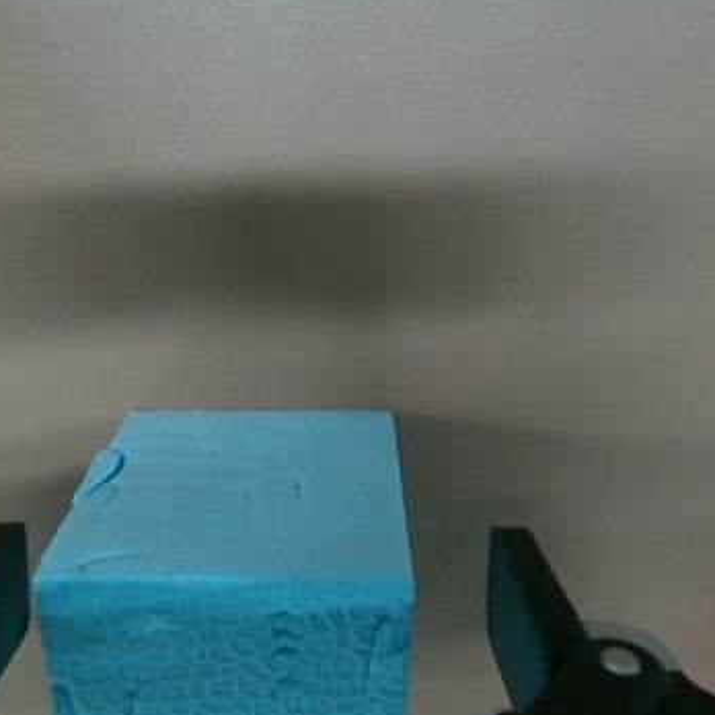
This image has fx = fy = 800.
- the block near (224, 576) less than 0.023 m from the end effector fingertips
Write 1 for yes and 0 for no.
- 0
